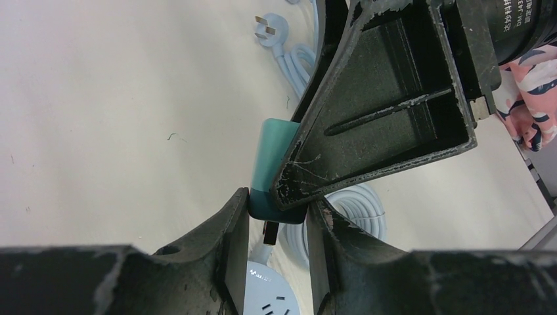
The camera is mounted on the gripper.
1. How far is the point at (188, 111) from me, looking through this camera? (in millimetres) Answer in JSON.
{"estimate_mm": 289}
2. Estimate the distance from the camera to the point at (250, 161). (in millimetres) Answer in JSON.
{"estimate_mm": 299}
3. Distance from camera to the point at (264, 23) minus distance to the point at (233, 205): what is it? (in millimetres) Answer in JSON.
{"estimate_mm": 206}
